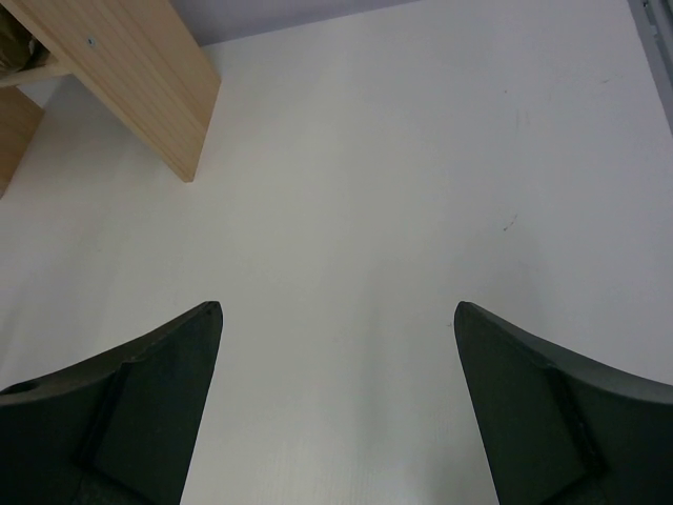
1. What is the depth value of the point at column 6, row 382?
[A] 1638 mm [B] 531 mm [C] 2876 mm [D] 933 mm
B
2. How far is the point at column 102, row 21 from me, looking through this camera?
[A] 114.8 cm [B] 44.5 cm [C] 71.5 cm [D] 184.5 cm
B
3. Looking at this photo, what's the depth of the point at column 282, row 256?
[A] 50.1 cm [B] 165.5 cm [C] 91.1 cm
A
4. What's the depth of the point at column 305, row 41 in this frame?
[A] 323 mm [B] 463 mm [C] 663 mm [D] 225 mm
C
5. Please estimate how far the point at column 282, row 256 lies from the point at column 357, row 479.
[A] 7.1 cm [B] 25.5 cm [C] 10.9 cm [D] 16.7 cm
B
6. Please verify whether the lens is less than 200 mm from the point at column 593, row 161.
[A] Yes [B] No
B
